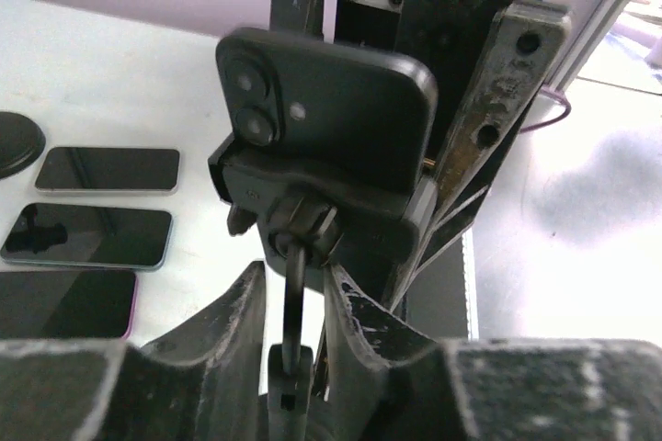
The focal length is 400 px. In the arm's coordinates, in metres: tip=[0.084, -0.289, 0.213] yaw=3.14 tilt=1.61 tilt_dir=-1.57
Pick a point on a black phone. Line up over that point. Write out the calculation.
Black phone: at (332, 103)
Spot straight below the gripper: (295, 268)
Error right in the image ~ 0.006 m
Error up in the image ~ 0.019 m
Image right, in the arm's axes = (cos(yaw), sin(yaw)) = (cos(3.14), sin(3.14)) = (-1.000, 0.002)
Image up, in the arm's axes = (-sin(yaw), cos(yaw)) = (-0.002, -1.000)
Move = error right * image right + error up * image up = 0.006 * (-1.000, 0.002) + 0.019 * (-0.002, -1.000) = (-0.006, -0.019) m
Target = tip + move = (0.084, -0.289) + (-0.006, -0.019) = (0.078, -0.308) m
Length of the move = sqrt((-0.006)**2 + (-0.019)**2) = 0.01992 m
Lined up to begin with (within 0.02 m)? 0.01992 < 0.02, so yes
